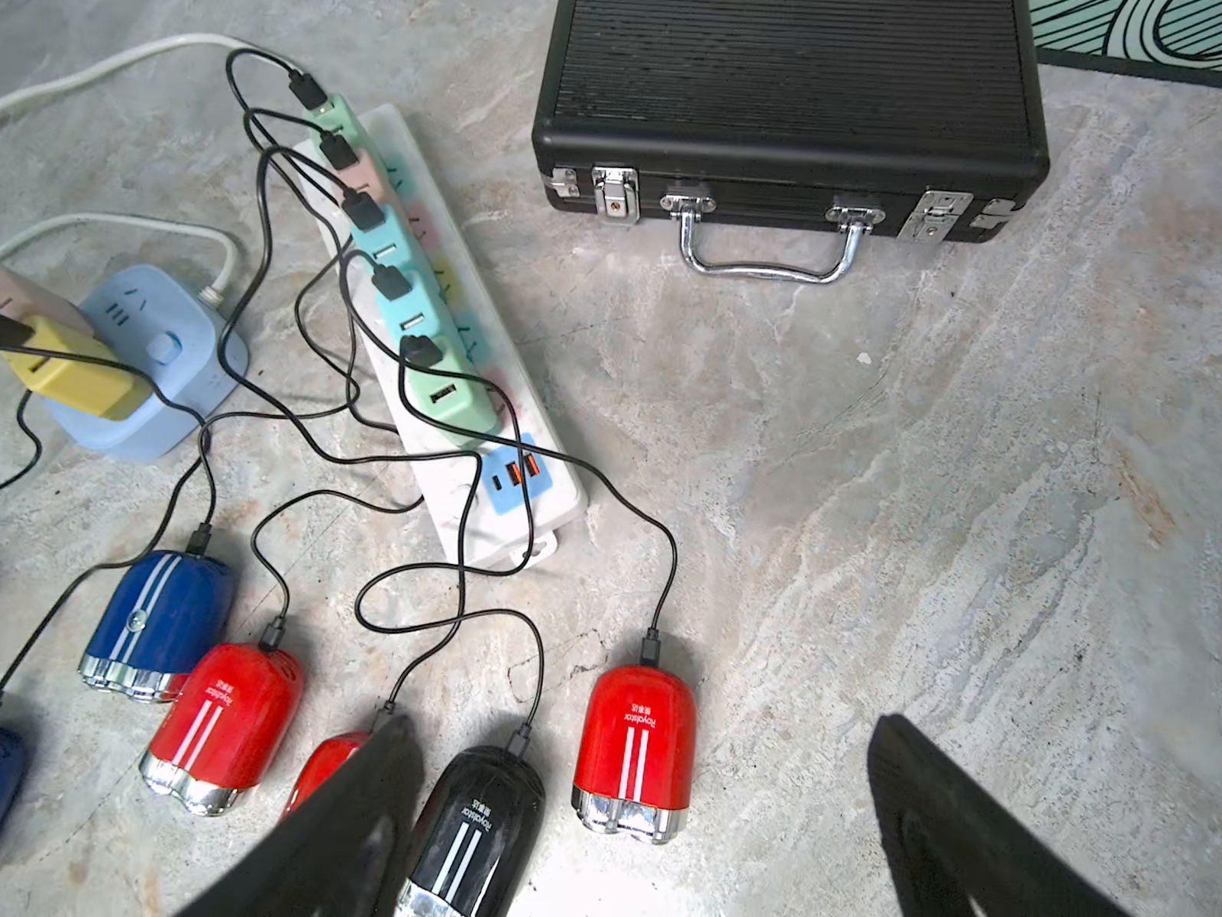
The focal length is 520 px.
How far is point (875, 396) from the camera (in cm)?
32.7
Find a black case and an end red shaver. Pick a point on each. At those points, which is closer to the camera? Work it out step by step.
Black case: at (787, 79), depth ≈ 31.5 cm
End red shaver: at (636, 746), depth ≈ 24.8 cm
Compare the depths: 24.8 < 31.5
Answer: end red shaver
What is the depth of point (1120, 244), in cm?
35.2
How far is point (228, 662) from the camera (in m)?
0.266
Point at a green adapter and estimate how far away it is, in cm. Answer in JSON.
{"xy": [444, 388], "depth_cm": 25.2}
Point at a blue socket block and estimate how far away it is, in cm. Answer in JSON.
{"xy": [128, 318], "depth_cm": 32.0}
